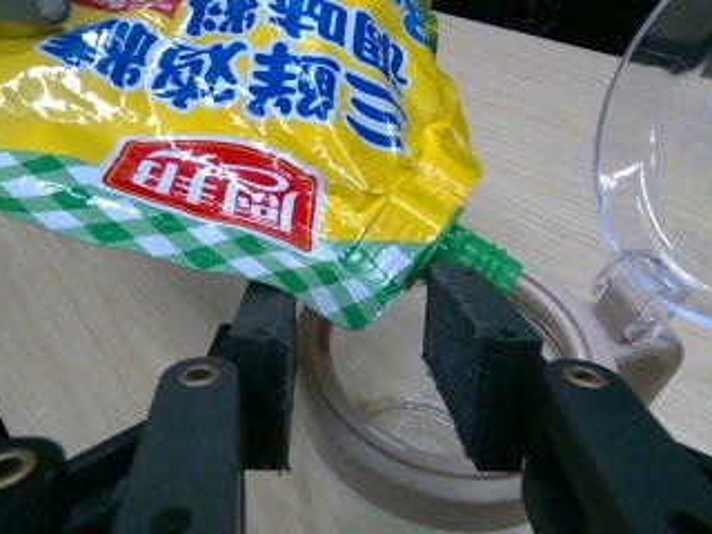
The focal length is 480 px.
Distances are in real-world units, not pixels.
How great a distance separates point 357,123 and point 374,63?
0.021 meters

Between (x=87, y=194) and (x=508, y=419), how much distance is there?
0.100 metres

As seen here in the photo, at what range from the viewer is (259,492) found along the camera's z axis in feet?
0.605

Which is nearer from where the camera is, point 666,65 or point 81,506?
point 81,506

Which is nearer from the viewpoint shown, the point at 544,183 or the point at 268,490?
the point at 268,490

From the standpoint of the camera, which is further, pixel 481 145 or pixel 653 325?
pixel 481 145

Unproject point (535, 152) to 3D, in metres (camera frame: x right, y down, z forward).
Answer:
(0.132, -0.085, 0.370)

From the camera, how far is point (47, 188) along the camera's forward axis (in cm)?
10.6

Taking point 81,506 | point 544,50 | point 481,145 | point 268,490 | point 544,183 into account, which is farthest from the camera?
point 544,50

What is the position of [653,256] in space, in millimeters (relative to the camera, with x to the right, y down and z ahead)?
(72, -2, 123)

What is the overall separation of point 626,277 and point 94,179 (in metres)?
0.132

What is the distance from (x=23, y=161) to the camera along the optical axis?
10.6cm

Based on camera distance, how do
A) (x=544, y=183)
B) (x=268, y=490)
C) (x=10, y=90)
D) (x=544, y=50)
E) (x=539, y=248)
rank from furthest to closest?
(x=544, y=50), (x=544, y=183), (x=539, y=248), (x=268, y=490), (x=10, y=90)

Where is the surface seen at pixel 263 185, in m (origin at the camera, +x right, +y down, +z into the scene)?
(-0.022, -0.020, 0.115)

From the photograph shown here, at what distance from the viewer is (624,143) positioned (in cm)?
13.0

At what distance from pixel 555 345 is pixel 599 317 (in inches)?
0.54

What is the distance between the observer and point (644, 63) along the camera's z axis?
4.83 inches

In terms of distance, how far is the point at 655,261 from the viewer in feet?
0.400

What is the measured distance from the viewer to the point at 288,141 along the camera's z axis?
0.388 ft

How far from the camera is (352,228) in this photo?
119 millimetres

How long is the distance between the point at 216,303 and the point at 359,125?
161 mm

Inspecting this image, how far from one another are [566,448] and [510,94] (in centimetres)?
43.1

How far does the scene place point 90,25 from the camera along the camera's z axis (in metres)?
0.117
